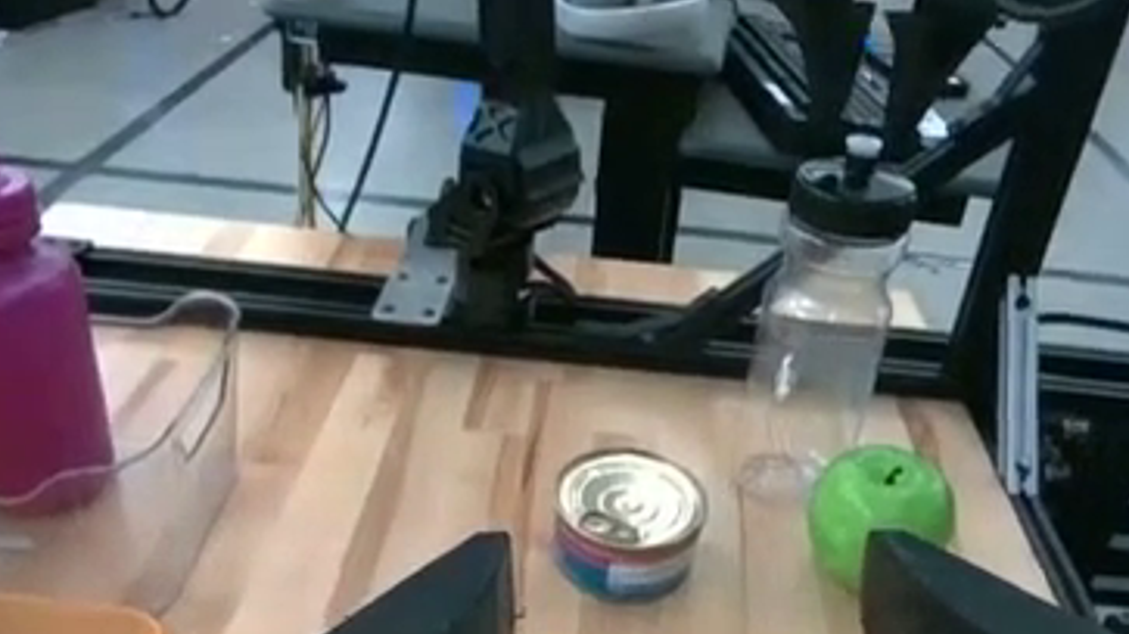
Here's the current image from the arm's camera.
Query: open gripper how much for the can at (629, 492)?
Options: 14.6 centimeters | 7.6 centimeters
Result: 7.6 centimeters
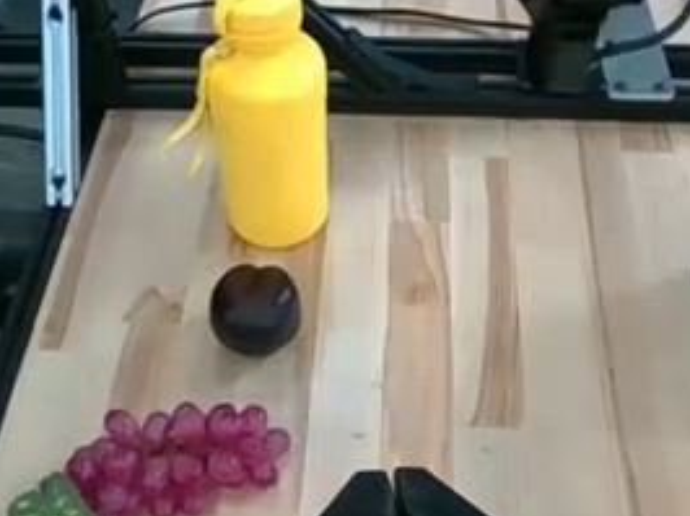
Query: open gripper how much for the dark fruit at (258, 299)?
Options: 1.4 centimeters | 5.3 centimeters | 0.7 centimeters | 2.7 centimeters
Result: 5.3 centimeters
